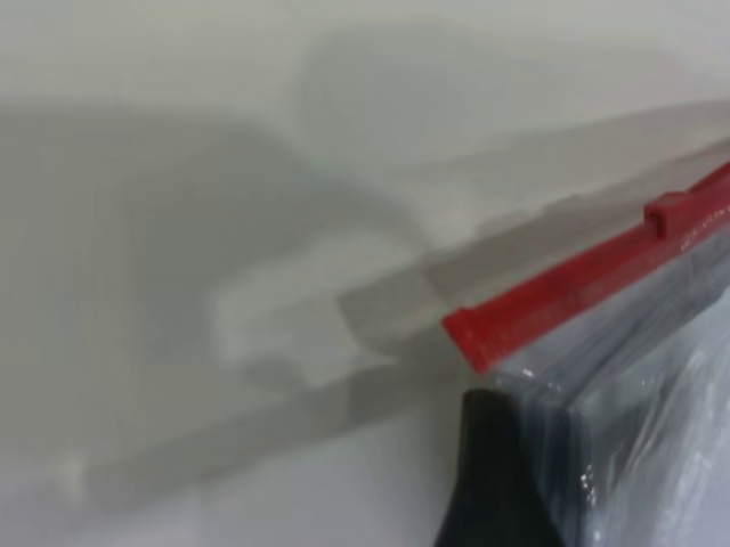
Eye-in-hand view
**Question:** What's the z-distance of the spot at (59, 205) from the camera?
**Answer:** approximately 4.7 in

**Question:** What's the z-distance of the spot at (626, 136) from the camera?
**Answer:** approximately 7.1 in

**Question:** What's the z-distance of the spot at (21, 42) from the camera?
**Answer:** approximately 4.6 in

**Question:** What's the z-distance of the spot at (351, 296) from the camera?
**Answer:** approximately 5.7 in

